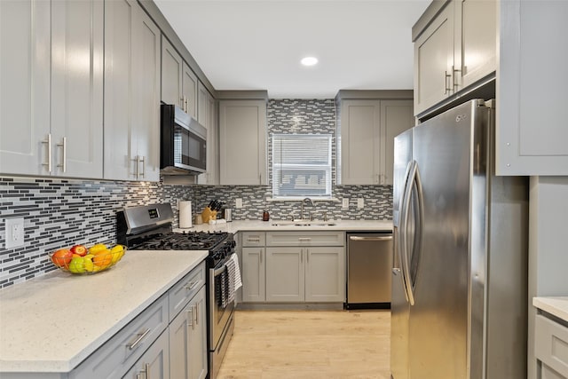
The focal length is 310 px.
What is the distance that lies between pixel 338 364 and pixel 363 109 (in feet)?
8.93

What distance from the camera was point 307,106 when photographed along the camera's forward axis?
413cm

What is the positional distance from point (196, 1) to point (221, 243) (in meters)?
1.70

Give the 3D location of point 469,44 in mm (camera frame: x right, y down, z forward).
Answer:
(923, -718, 1563)

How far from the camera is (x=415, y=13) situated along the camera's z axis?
207 centimetres

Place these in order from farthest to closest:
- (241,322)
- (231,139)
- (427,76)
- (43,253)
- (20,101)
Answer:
(231,139)
(241,322)
(427,76)
(43,253)
(20,101)

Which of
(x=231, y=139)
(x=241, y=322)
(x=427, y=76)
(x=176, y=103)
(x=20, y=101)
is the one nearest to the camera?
(x=20, y=101)

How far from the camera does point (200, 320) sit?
1998 mm

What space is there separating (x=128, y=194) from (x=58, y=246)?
80 cm

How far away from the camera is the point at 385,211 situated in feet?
13.4

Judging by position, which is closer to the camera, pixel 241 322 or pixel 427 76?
pixel 427 76

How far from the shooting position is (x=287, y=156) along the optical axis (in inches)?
164

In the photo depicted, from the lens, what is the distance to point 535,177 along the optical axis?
1271 millimetres

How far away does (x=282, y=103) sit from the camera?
13.5 feet

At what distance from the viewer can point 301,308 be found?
11.6 feet

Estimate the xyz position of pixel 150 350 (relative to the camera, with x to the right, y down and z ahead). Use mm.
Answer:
(-543, 653, 1280)

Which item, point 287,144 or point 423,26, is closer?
point 423,26

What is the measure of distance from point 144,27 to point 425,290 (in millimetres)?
2201

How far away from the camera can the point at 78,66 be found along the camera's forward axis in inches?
50.1

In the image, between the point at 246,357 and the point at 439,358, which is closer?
the point at 439,358

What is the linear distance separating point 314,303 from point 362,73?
8.20ft

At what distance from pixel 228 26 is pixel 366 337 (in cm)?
282

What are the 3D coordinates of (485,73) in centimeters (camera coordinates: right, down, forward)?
(90, -52, 142)
